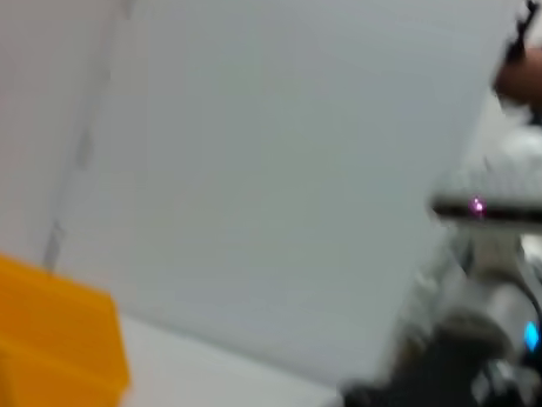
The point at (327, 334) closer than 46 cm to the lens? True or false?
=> False.
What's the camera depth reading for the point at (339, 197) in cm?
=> About 78.9 cm.
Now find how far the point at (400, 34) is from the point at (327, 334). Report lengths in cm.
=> About 33.4 cm.
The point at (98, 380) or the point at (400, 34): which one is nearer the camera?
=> The point at (98, 380).
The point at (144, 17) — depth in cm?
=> About 79.5 cm.
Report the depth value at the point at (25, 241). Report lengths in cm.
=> About 77.1 cm.
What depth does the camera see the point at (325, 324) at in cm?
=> About 80.2 cm.
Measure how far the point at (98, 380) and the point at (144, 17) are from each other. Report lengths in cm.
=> About 44.2 cm.
